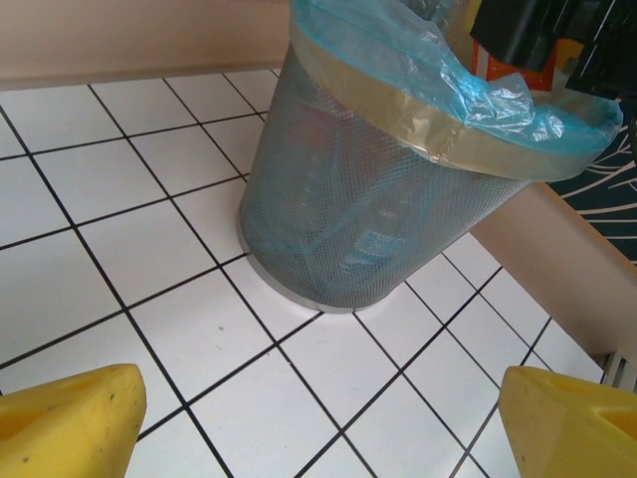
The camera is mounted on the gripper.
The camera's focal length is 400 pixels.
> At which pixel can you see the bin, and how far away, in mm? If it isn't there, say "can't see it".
[358, 229], 316 millimetres
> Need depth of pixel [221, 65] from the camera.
649 millimetres.
